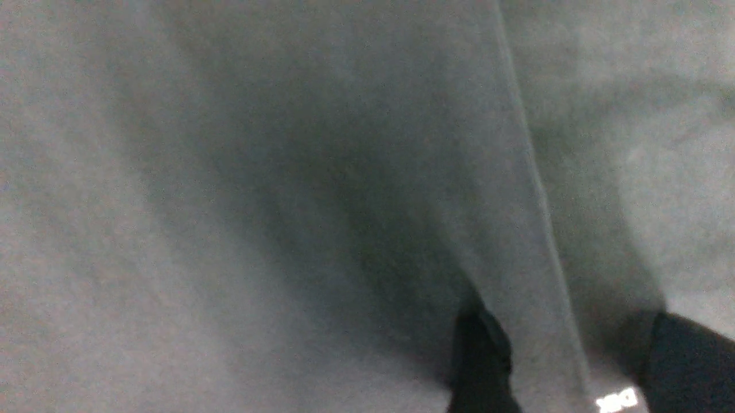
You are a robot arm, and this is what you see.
- Has the point at (635, 123) got more than 6.2 inches of space between it and the camera? Write 1 for yes and 0 for no.
= 0
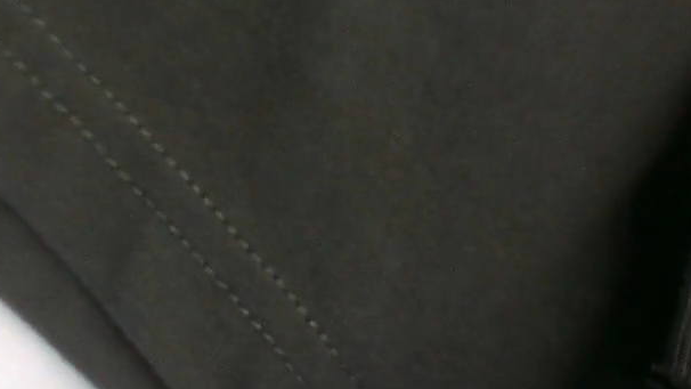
- Has the point at (242, 251) got more than 8 inches of space between it and the camera? Write 1 for yes and 0 for no.
= 0
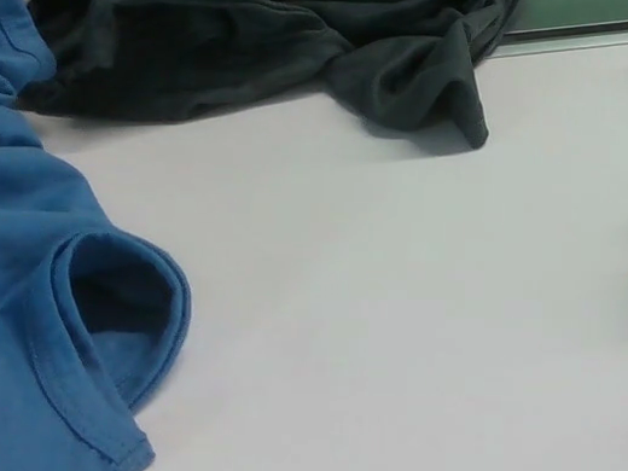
- Has the point at (346, 341) got more than 7 inches of space between it and the camera? Write 1 for yes and 0 for no.
= 1
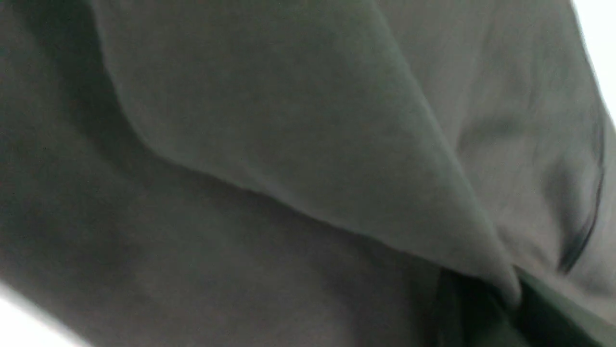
- Has the point at (506, 98) got more than 20 inches of space between it and the camera? Write 1 for yes and 0 for no.
= 0
